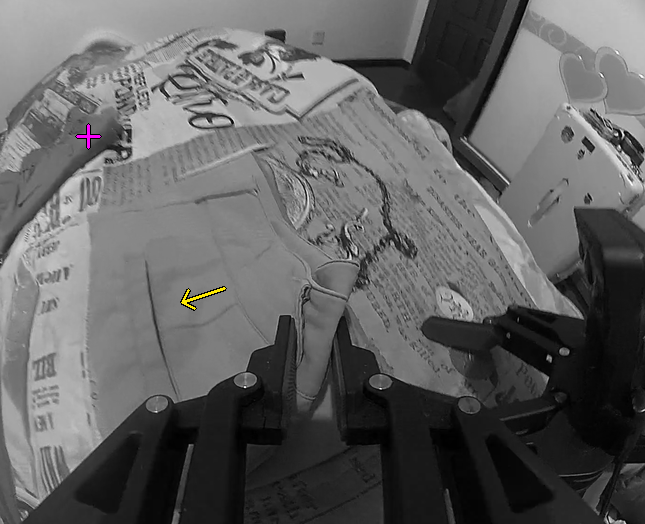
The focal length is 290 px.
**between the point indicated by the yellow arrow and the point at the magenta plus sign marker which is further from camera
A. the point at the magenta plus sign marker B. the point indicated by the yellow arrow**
A

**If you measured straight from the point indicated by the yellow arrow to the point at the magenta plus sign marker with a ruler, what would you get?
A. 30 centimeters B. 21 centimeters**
A

